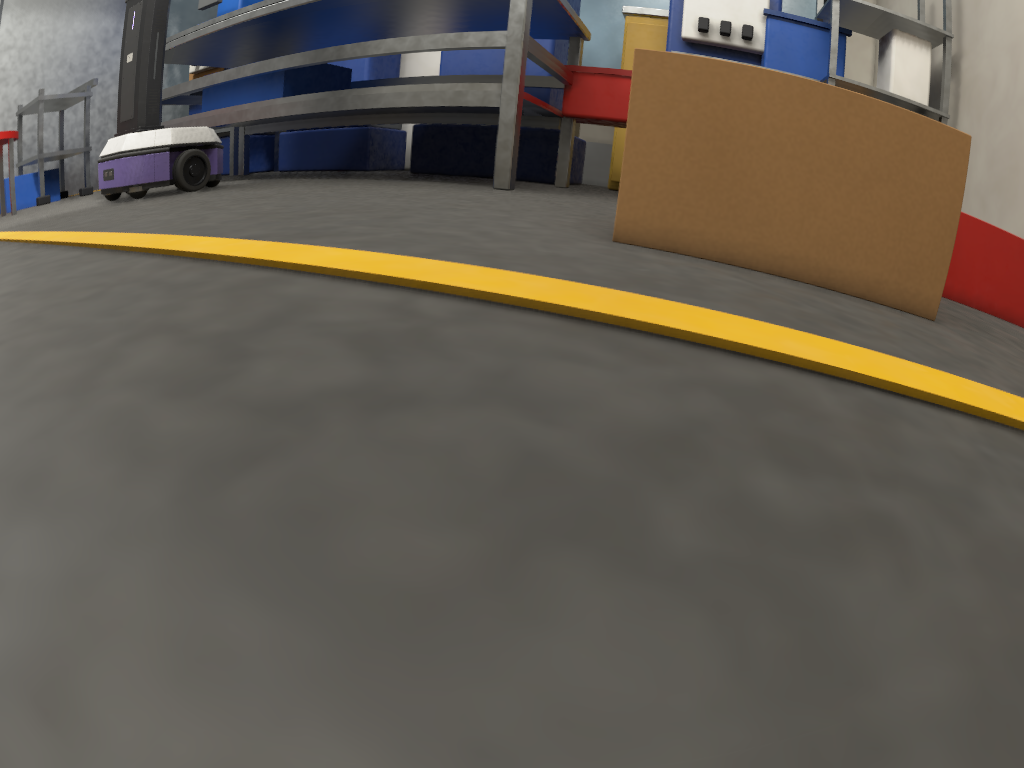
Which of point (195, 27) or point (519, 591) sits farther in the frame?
point (195, 27)

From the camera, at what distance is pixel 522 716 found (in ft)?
0.265

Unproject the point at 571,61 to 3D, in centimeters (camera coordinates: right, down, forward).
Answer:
(29.1, -157.9, 207.3)

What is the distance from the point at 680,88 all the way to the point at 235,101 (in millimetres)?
2533

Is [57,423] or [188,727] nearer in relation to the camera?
[188,727]

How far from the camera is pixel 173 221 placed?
0.697 metres

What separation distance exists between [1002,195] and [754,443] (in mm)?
2319

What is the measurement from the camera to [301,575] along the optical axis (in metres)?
0.107

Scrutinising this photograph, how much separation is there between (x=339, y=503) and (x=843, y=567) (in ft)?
0.495

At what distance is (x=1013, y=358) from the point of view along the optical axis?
431 millimetres

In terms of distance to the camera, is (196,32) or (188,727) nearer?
(188,727)

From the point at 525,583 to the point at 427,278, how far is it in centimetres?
26.8

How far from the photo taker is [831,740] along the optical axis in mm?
70

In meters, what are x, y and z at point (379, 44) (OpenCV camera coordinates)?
(-0.506, -1.297, 1.549)

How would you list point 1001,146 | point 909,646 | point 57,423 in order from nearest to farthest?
point 909,646
point 57,423
point 1001,146

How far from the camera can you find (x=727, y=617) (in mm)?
105

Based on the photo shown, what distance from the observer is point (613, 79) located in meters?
1.979

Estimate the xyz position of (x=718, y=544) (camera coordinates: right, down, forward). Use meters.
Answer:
(0.060, 0.046, 0.130)

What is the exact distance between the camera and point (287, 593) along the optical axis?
0.332ft

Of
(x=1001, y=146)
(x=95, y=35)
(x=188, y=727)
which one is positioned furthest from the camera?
(x=95, y=35)

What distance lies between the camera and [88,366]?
0.624ft

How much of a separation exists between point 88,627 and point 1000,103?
107.51 inches

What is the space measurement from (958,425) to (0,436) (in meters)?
0.494
